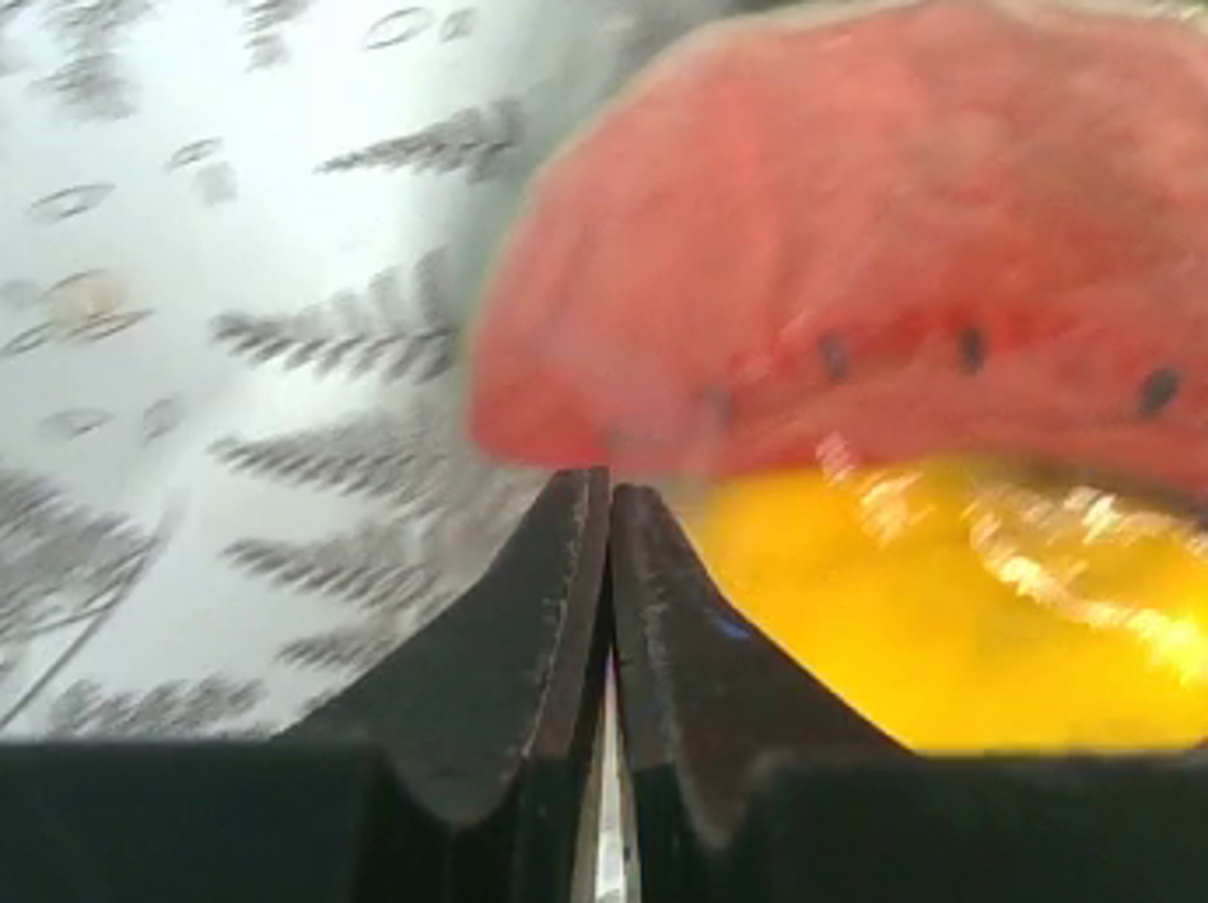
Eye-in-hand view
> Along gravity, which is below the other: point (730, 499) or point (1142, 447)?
Point (730, 499) is lower.
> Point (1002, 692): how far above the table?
Its height is 84 mm.
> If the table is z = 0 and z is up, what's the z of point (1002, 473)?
It's 75 mm up.
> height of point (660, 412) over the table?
Its height is 42 mm.
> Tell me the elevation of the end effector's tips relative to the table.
The drop is 74 mm.
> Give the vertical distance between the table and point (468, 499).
It's 0 mm up.
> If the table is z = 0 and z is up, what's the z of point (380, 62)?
It's 0 mm up.
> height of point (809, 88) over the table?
Its height is 56 mm.
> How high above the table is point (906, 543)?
Its height is 70 mm.
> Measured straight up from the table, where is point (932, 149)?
It's 67 mm up.
